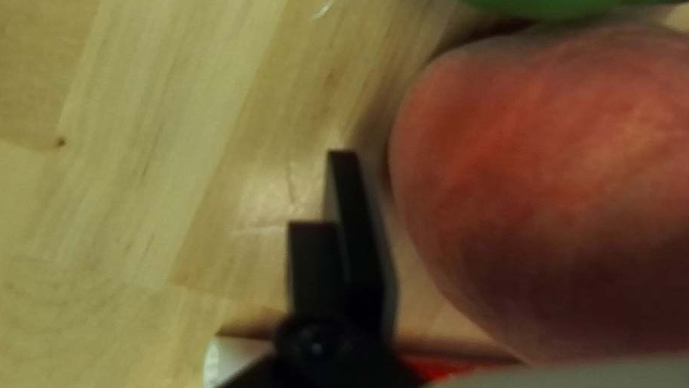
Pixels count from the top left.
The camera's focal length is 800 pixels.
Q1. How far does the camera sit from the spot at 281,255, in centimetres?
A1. 19.2 centimetres

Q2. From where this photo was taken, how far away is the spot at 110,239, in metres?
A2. 0.177 metres

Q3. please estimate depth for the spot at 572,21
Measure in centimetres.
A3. 15.1 centimetres

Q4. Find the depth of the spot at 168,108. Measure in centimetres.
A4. 16.8 centimetres

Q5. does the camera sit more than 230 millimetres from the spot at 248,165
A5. no

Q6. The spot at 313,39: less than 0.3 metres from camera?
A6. yes

